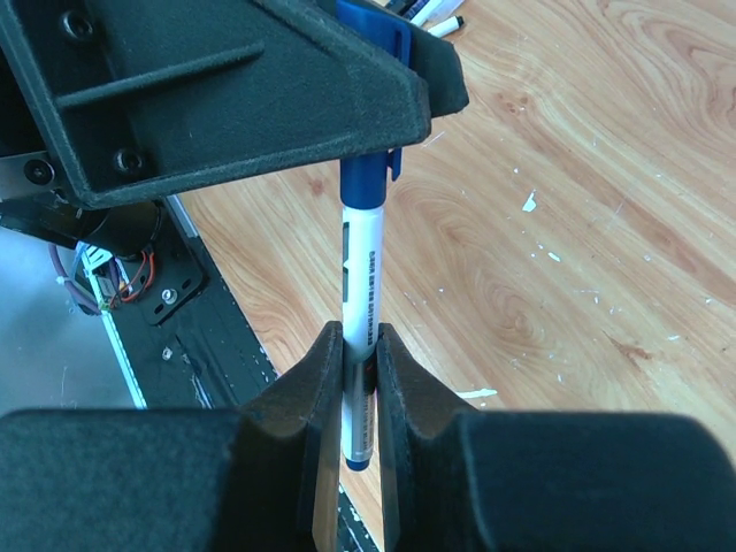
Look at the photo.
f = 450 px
Please report the distance between the lens and the point at (x=423, y=171).
1. 35.0 centimeters
2. 17.3 centimeters
Answer: 1
Depth to the point at (x=674, y=175), please.
1. 40.0 centimeters
2. 28.4 centimeters
Answer: 2
Checking: how far is the point at (x=539, y=193) from my camera right now?
1. 15.8 centimeters
2. 61.6 centimeters
3. 121.6 centimeters
4. 31.2 centimeters
Answer: 4
